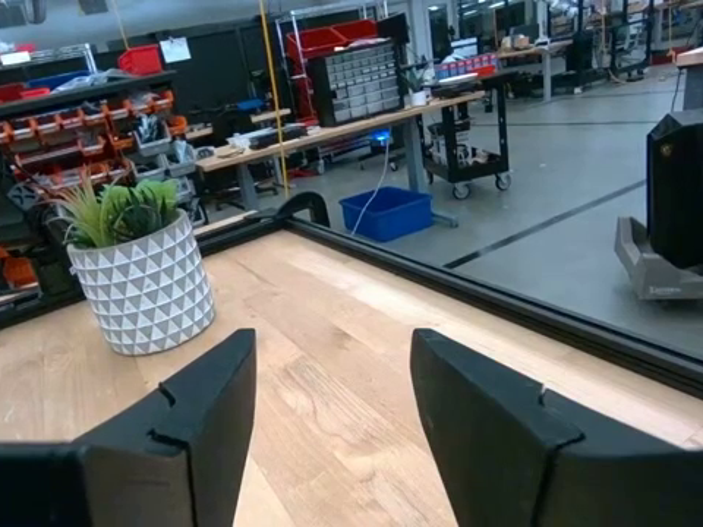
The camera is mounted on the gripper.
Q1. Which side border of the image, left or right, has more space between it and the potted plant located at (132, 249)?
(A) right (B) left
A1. A

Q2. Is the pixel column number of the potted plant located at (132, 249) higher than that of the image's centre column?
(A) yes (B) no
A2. B

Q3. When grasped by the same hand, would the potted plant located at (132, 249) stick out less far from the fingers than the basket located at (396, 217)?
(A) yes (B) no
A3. A

